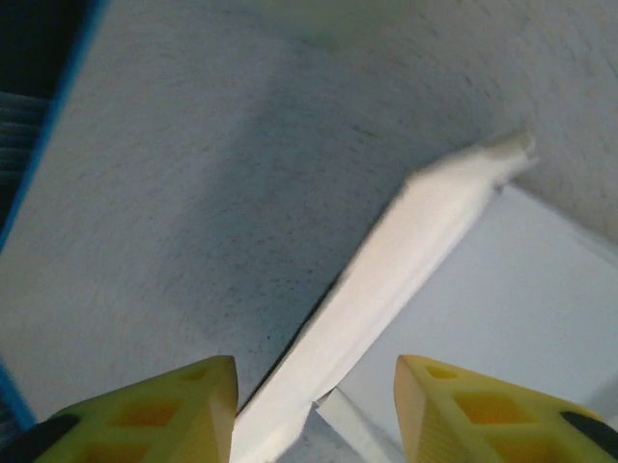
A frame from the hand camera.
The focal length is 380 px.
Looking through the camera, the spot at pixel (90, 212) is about 40.0 centimeters away.
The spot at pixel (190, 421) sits 6.3 centimeters from the camera.
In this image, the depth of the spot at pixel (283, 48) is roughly 26.8 centimeters.
